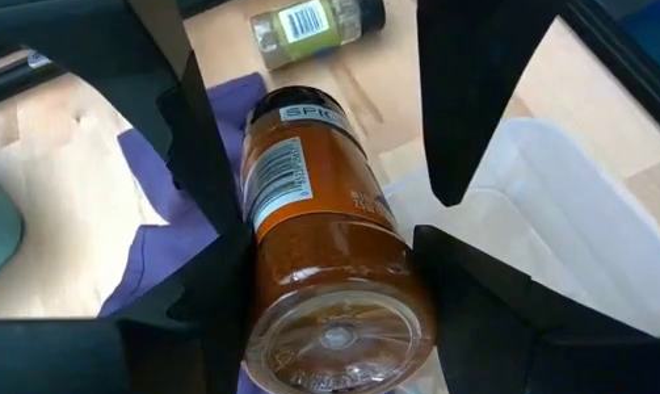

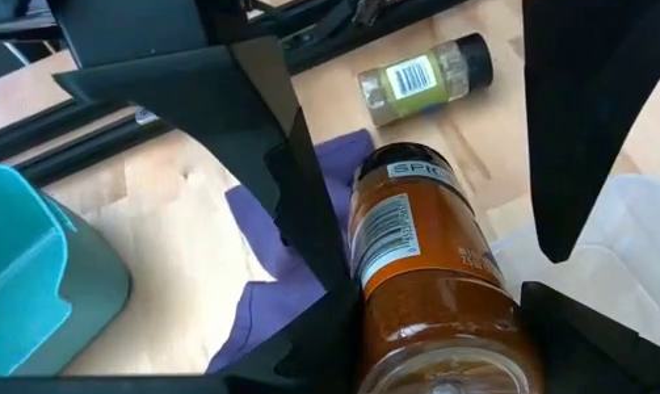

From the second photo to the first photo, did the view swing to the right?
Yes
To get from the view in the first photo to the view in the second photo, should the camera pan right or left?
Left
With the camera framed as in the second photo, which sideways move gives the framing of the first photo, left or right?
Right
